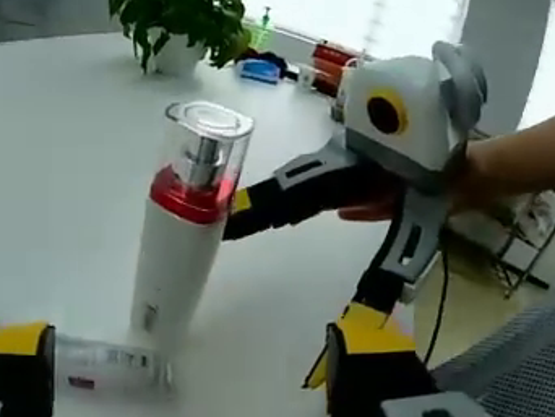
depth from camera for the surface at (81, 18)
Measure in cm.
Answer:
About 219.4 cm from the camera.
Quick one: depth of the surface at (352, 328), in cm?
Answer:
Looks like 10.8 cm.
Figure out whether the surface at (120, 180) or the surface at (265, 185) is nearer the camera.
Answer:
The closer one is the surface at (265, 185).
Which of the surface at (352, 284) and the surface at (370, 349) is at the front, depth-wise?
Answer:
The surface at (370, 349) is closer to the camera.
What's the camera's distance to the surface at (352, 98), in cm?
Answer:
About 19.9 cm.
